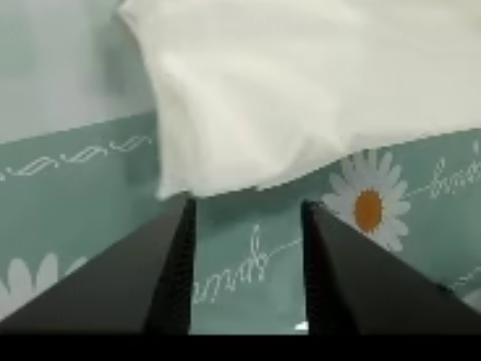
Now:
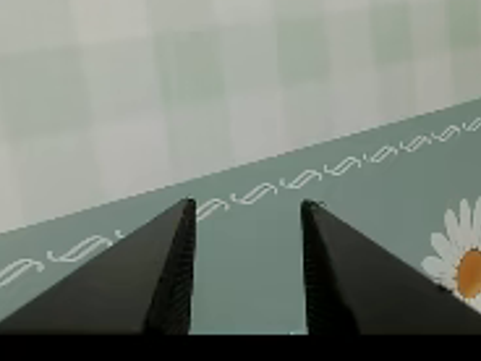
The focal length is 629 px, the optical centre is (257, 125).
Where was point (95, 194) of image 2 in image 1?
[43, 126]
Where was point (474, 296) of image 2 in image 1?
[372, 230]
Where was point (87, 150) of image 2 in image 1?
[36, 92]
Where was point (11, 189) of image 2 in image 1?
out of view
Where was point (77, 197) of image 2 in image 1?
[29, 127]
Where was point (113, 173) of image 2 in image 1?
[57, 111]
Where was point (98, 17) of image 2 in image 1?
out of view
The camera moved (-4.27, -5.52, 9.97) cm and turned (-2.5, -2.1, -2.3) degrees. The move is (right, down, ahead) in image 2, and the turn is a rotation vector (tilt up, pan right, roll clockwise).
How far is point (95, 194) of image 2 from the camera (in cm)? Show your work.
Same point in image 1: (43, 126)
Lens distortion: small
Without the rotation = (43, 126) rotated by (2.5, 2.1, 2.3) degrees = (69, 91)
Parallax in y = 91 - 194 = -103 px
Pixels from centre = 91 - 125 = -34 px
Depth = (focal length * move down - pixels from centre * move ahead) / parallax = (629 * (-5.52) - (-34) * 9.97) / (-103) = (-3472.08 - (-338.98)) / (-103) = -3133.1 / (-103) = 30.4 cm
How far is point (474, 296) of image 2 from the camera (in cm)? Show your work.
Same point in image 1: (372, 230)
Lens distortion: small
Without the rotation = (372, 230) rotated by (2.5, 2.1, 2.3) degrees = (391, 208)
Parallax in y = 208 - 296 = -88 px
Pixels from centre = 208 - 125 = 83 px
Depth = (focal length * move down - pixels from centre * move ahead) / parallax = (629 * (-5.52) - 83 * 9.97) / (-88) = (-3472.08 - 827.51) / (-88) = -4299.59 / (-88) = 48.9 cm
